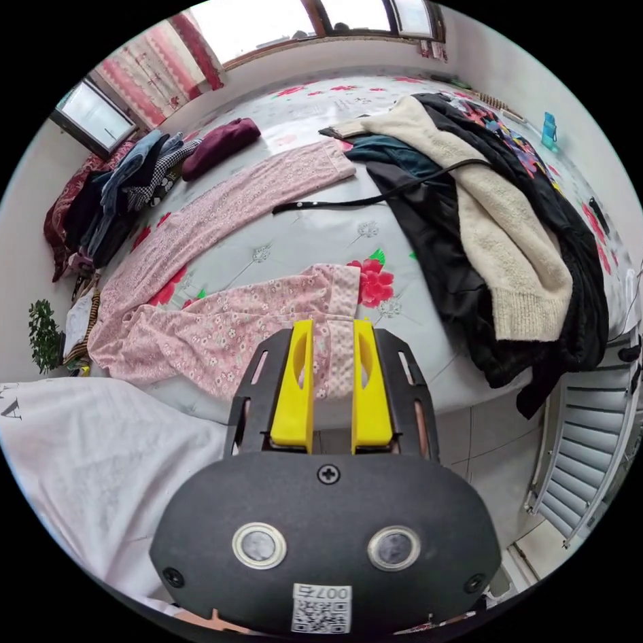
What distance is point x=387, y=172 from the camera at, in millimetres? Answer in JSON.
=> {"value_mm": 286}
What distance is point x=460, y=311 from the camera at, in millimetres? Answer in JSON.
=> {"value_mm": 176}
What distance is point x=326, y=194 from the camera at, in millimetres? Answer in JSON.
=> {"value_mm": 325}
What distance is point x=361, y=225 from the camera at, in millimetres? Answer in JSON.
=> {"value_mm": 292}
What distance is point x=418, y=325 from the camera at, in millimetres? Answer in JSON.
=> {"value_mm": 237}
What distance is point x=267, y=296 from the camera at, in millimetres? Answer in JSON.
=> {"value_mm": 281}
